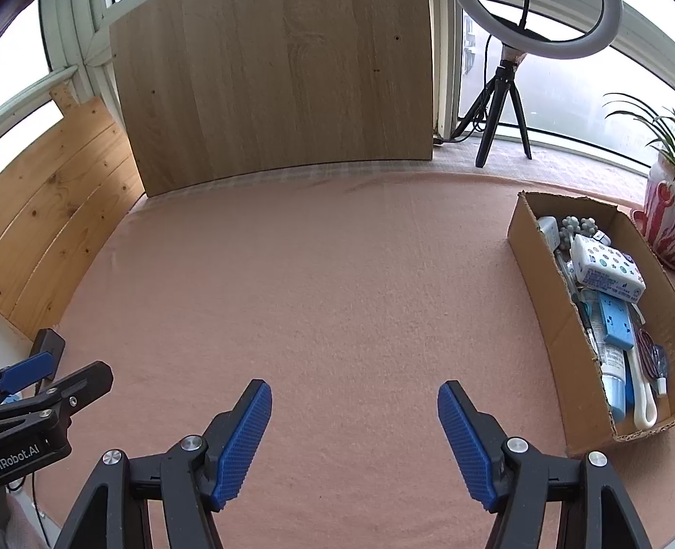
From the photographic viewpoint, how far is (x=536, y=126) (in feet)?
1.61

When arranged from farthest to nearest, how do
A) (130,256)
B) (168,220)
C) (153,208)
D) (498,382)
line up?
(153,208) > (168,220) > (130,256) > (498,382)

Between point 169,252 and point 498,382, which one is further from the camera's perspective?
point 169,252

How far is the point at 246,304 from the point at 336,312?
0.09m

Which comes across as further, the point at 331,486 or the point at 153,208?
the point at 153,208

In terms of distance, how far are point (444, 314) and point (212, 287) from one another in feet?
0.81

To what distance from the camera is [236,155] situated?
0.47 meters

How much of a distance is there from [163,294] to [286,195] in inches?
8.56

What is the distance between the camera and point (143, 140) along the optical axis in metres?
0.44

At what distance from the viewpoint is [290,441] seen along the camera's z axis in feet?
0.64

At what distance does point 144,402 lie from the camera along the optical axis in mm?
226

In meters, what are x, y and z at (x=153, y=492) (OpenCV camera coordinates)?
(-0.054, 0.059, 0.054)

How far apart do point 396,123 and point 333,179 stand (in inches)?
5.39

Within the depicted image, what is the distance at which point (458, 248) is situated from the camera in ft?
1.00

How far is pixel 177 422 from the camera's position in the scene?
21.1cm

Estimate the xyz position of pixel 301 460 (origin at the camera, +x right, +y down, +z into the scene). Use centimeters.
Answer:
(-2.8, 13.4, 18.4)

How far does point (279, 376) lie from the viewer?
233 millimetres

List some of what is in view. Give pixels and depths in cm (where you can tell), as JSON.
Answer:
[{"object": "white dotted packet", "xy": [606, 266], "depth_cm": 17.6}, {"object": "pink cloth", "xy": [332, 286], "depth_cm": 29.0}, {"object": "blue power strip", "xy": [616, 324]}, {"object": "long cardboard box", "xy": [539, 281], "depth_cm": 22.9}, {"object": "tripod", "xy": [497, 105], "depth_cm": 36.9}]
